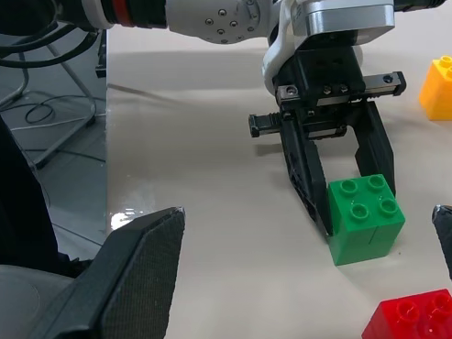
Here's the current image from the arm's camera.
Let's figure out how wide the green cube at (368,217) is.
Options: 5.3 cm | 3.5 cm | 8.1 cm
3.5 cm
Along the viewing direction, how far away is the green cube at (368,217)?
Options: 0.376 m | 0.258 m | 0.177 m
0.177 m
